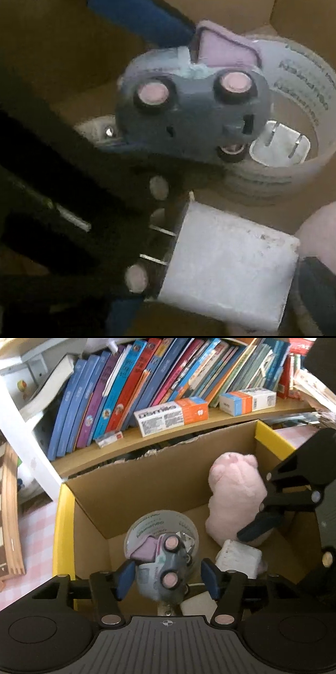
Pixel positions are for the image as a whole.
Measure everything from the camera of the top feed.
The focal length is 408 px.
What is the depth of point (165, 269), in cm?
13.9
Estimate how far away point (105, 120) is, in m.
0.18
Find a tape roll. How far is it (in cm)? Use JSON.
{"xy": [311, 111], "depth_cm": 23.5}
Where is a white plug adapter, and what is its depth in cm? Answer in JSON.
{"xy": [229, 275], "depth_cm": 14.0}
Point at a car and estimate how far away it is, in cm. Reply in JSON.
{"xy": [191, 111], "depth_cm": 14.6}
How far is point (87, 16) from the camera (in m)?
0.19
